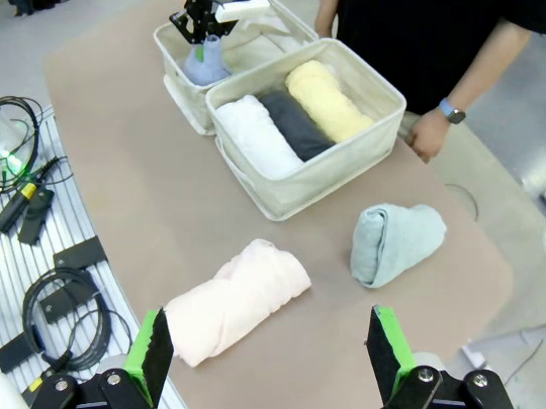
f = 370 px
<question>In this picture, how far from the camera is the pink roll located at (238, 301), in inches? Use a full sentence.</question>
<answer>The camera is separated from the pink roll located at (238, 301) by 19.7 inches.</answer>
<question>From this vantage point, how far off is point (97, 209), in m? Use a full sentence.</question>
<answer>The distance from the camera to point (97, 209) is 0.648 metres.</answer>
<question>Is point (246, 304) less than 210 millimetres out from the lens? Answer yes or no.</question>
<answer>no</answer>
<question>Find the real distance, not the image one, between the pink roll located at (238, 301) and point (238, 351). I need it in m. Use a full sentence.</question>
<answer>The pink roll located at (238, 301) and point (238, 351) sit about 0.102 metres from each other.</answer>
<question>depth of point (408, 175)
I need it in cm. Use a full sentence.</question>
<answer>Relative to the camera, point (408, 175) sits at a depth of 66.6 centimetres.</answer>
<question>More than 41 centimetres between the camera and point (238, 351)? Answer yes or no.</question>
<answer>yes</answer>
